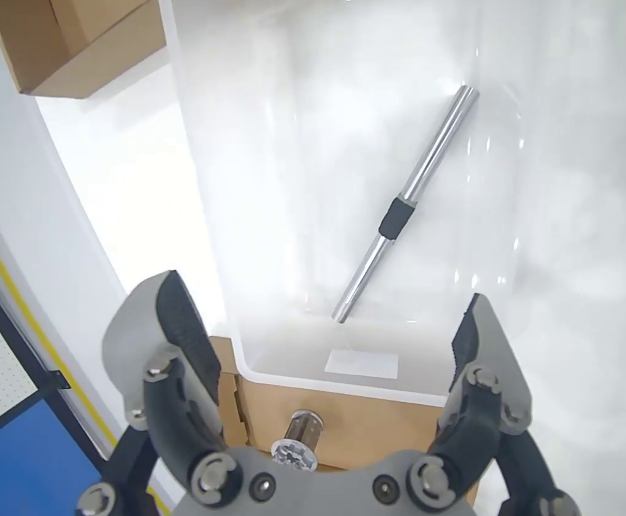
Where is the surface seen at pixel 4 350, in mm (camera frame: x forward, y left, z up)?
(1335, 1545, -453)

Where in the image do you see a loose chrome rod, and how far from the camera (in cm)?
(406, 203), 24.2 cm

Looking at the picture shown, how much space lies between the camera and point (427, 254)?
26.2 centimetres

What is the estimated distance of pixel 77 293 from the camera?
121.5 centimetres

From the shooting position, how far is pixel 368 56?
228 mm

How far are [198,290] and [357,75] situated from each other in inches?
10.62

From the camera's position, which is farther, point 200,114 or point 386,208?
point 386,208

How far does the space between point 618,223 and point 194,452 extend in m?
0.31

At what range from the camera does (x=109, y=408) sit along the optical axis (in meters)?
1.45

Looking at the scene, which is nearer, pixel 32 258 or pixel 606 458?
pixel 606 458

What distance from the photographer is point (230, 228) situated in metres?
0.24

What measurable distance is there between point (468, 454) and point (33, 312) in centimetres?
188.3

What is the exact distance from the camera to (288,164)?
0.884 ft

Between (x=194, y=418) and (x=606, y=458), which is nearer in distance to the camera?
(x=194, y=418)

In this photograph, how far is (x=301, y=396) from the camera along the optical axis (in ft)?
1.15

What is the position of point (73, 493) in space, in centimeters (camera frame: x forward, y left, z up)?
(137.3, 130.0, -126.3)

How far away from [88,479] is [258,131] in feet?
7.18

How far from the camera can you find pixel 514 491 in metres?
0.07
